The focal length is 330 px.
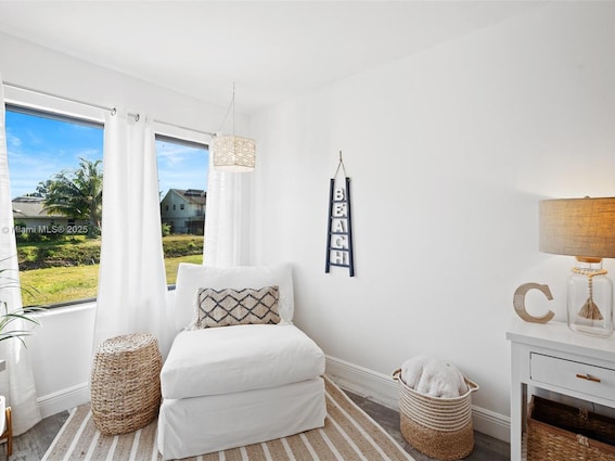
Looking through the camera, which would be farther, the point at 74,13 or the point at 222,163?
the point at 222,163

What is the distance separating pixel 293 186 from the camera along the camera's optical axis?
10.1 feet

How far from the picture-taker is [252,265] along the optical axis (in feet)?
11.3

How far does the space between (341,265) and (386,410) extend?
42.5 inches

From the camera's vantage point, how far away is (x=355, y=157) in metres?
2.64

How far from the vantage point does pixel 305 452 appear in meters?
1.86

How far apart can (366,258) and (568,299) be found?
124cm

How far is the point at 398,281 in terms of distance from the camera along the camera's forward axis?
2.42 m

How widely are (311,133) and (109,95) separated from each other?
160 cm

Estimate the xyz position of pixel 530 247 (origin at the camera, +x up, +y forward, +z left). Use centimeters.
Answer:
(-10, 189, -124)

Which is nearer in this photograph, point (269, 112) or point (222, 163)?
point (222, 163)

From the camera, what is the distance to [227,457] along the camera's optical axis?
1813mm

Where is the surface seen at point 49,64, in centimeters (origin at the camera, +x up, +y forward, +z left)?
(110, 215, 171)

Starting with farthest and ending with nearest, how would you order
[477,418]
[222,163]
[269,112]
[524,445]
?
[269,112] → [222,163] → [477,418] → [524,445]

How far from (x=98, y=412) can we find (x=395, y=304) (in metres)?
2.03

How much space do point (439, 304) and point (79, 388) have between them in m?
2.55

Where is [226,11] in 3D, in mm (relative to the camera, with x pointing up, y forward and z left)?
(1221, 1840, 456)

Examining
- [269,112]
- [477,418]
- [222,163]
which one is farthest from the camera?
[269,112]

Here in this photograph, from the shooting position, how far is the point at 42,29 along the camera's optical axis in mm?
1973

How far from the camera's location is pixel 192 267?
260cm

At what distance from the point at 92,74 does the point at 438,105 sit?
95.6 inches

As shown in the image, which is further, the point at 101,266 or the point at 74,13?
the point at 101,266

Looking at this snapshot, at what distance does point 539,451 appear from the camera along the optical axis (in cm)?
163
